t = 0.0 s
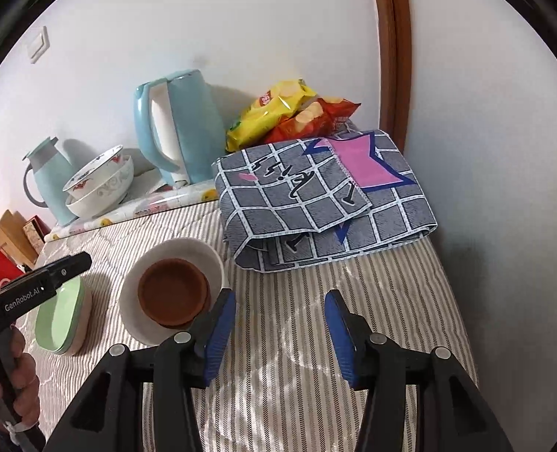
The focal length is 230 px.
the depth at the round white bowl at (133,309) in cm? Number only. 18.8
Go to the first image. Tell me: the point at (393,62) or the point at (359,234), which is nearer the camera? point at (359,234)
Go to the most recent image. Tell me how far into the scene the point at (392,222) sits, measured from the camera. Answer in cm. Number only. 24.1
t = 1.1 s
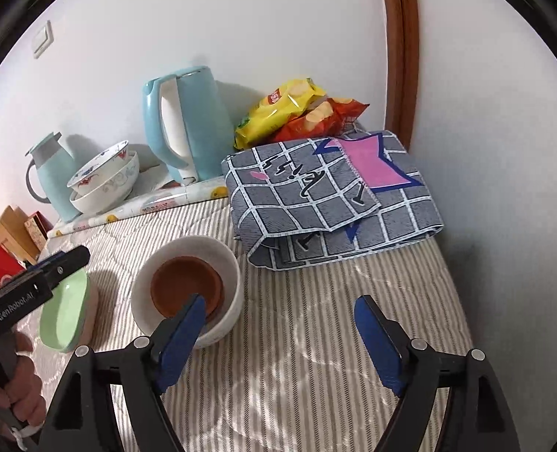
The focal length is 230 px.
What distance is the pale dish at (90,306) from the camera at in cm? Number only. 22.6
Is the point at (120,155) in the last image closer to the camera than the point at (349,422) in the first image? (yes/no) no
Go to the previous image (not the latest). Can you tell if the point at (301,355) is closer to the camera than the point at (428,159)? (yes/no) yes
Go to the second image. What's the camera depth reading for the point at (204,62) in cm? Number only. 35.3
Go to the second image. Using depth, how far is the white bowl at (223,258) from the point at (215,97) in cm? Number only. 27.1
